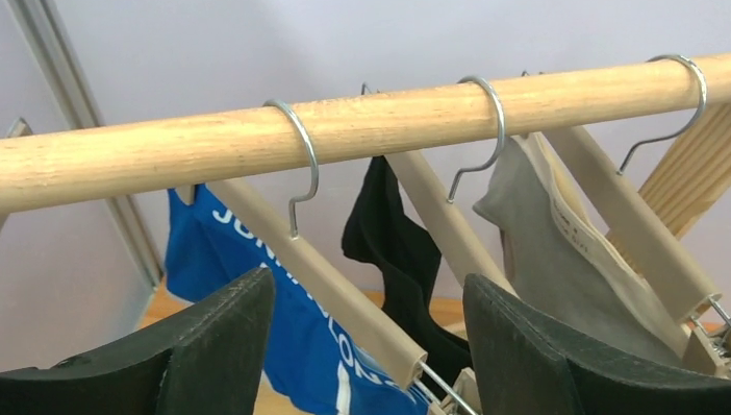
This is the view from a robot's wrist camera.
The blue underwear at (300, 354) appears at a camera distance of 320 mm.
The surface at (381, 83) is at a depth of 552 mm.
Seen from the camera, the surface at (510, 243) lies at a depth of 448 mm.
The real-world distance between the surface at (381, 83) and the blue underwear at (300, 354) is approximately 351 mm.
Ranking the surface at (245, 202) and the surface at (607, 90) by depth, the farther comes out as the surface at (245, 202).
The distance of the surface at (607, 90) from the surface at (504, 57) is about 326 mm.
